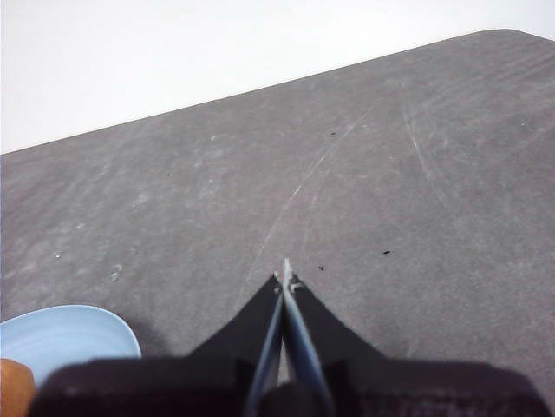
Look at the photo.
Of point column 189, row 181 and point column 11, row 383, point column 11, row 383 is higher.
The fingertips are 5 inches off the work surface.
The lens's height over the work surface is 8 inches.
